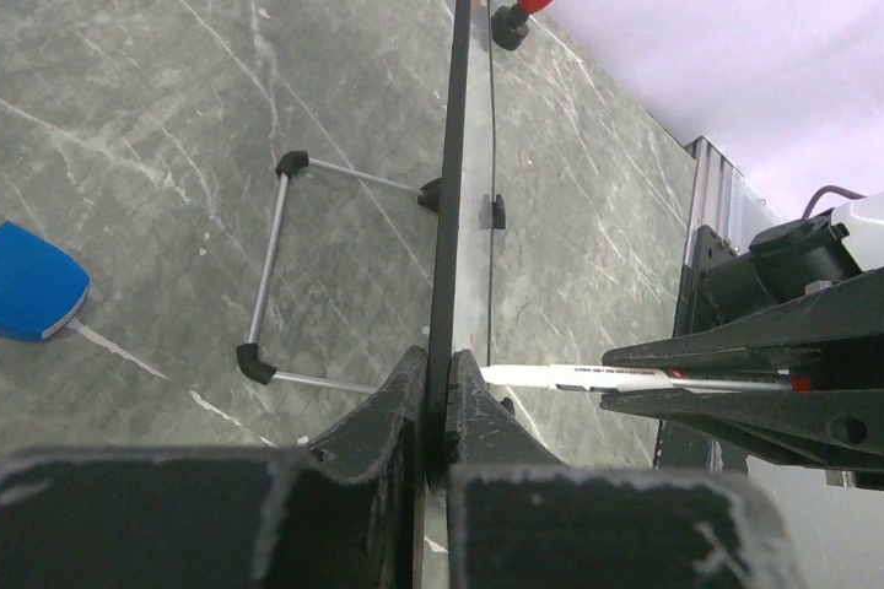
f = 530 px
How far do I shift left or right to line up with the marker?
4.4 cm right

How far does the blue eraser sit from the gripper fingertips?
20.5 cm

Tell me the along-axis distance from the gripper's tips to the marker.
2.3 cm

